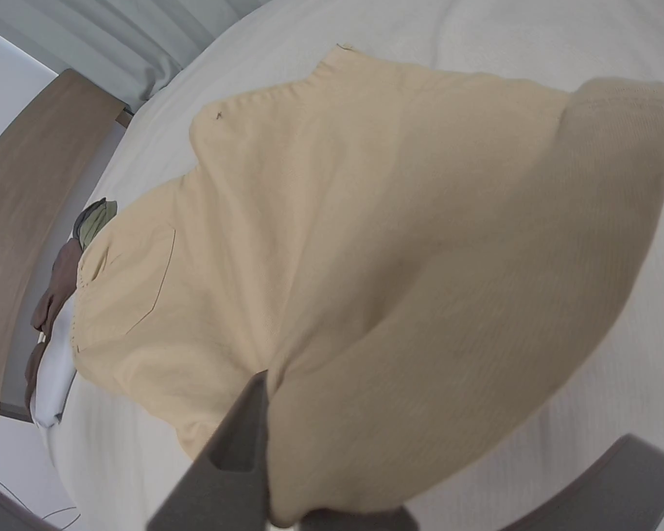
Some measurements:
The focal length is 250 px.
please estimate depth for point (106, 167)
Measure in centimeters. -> 78.3 cm or so.
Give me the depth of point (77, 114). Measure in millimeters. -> Depth: 636 mm.
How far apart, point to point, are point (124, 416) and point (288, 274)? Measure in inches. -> Roughly 9.1 in.
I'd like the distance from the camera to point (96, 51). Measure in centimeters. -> I'd say 56.2 cm.
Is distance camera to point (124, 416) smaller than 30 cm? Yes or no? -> Yes.
